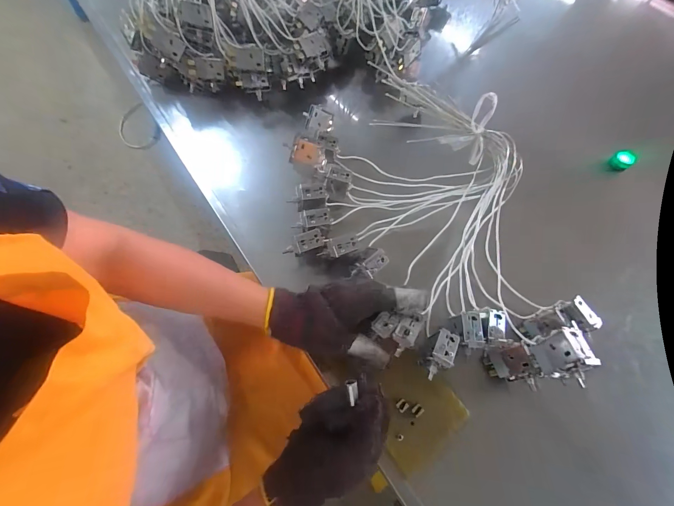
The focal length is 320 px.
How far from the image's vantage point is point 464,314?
0.370m

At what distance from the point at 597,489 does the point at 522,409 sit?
9.4 centimetres

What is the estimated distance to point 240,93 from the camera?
58.9 centimetres

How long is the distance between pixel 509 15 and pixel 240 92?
2.215 feet

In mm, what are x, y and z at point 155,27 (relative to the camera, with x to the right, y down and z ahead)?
(-280, -348, 499)

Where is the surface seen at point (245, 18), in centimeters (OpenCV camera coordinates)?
(-16.1, -41.4, 57.2)

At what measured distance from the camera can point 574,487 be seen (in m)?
0.349

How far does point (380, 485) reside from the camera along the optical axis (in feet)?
3.363

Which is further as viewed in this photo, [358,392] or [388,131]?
[388,131]

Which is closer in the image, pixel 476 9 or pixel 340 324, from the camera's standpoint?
pixel 340 324

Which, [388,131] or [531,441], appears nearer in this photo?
[531,441]

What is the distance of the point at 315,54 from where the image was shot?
53.0 cm

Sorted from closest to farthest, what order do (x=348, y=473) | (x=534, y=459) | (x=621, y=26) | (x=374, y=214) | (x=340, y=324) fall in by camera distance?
(x=348, y=473) < (x=340, y=324) < (x=534, y=459) < (x=374, y=214) < (x=621, y=26)

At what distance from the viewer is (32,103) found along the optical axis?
171.6 cm

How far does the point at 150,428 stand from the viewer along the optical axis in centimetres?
30.2

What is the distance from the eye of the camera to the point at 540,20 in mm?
1394

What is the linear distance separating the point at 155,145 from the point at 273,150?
1.335 m

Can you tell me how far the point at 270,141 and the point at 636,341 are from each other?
634 millimetres

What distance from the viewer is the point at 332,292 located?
34.6 centimetres

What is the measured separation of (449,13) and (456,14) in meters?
0.018

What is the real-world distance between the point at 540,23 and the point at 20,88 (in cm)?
259.2

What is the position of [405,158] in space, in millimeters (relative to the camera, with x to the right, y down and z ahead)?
(133, -182, 627)

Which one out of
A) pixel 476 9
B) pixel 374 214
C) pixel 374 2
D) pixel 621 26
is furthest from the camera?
pixel 621 26
